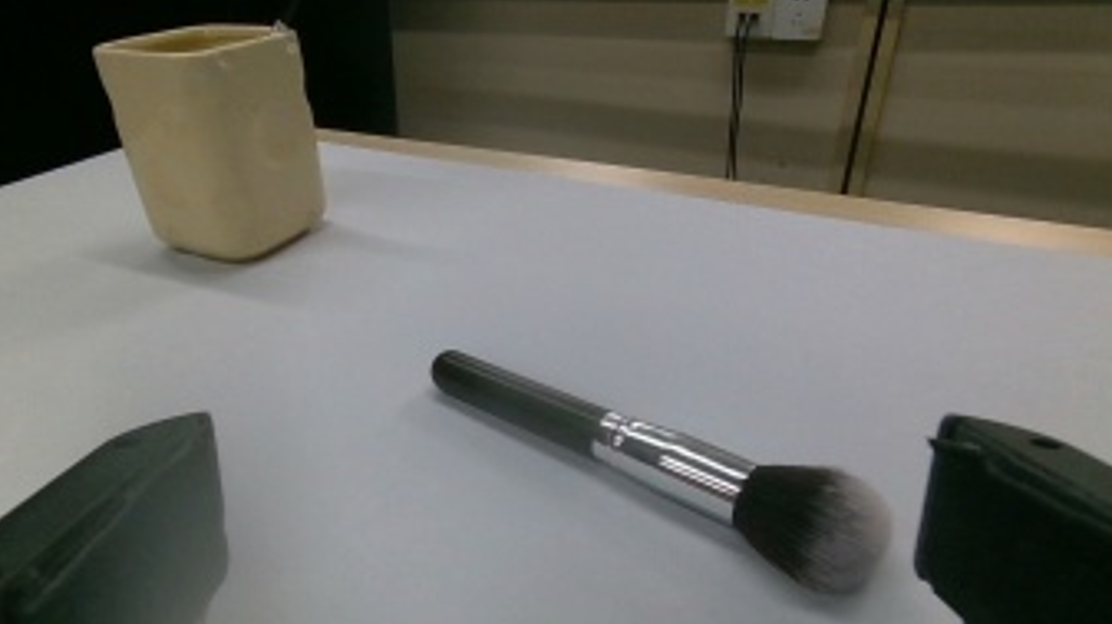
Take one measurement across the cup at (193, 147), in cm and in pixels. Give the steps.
Real size ≈ 9.6 cm
Edges: (130, 159), (311, 125)
Size in the image = √((311 - 130)² + (159 - 125)²) = 184 px
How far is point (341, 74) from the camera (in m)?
1.324
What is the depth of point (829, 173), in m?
1.399
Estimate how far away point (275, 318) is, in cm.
34.0
